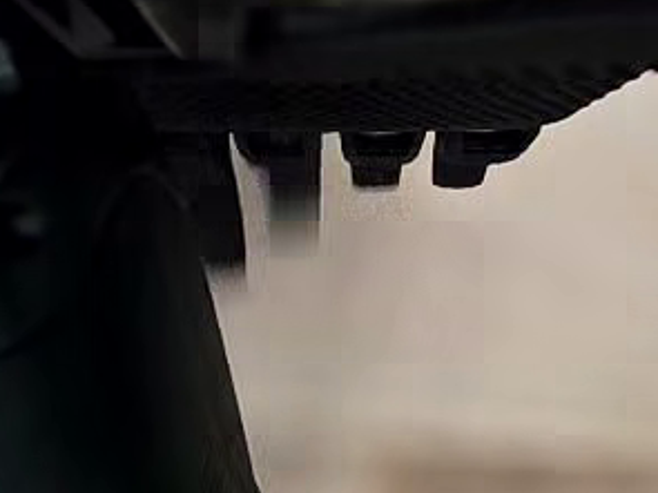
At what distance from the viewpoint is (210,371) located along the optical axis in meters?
0.067

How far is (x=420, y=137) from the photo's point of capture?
0.426 feet

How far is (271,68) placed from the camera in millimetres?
63

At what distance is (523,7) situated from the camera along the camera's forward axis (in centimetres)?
5.5

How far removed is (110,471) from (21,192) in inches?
0.90

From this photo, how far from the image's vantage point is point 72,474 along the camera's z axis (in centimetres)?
5.2

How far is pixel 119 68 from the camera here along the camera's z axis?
0.062m

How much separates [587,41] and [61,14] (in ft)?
0.143

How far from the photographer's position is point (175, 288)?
61 millimetres

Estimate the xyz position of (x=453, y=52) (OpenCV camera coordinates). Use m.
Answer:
(0.011, -0.017, 0.061)

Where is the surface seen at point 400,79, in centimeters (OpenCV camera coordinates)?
(0.7, -1.6, 6.8)

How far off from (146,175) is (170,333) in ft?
0.046

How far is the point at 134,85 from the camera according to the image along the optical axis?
0.213 feet

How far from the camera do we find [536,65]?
65 mm

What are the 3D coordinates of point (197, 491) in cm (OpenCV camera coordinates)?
(-1.3, 2.3, 6.1)
